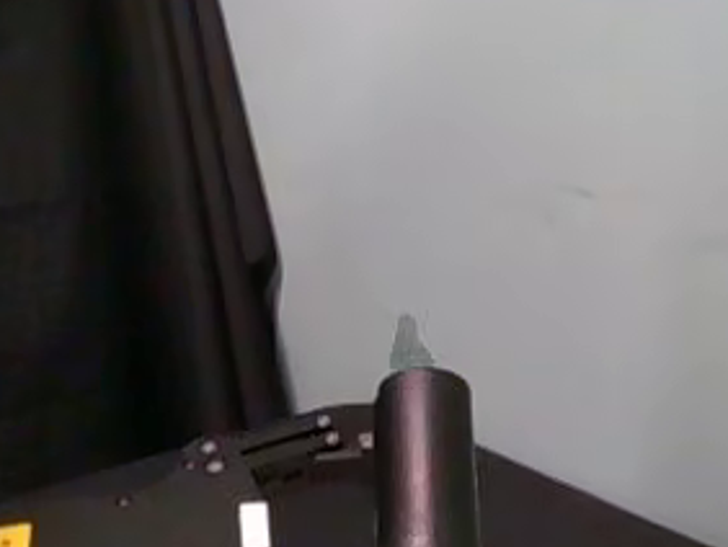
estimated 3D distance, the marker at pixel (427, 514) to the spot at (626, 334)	16.7 in
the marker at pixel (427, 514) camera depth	6.4 in
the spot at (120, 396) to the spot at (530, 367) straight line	17.7 in
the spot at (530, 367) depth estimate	25.7 in
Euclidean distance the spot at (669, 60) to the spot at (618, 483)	9.8 in
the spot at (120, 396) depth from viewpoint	37.4 in
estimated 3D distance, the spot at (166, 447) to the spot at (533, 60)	22.4 in
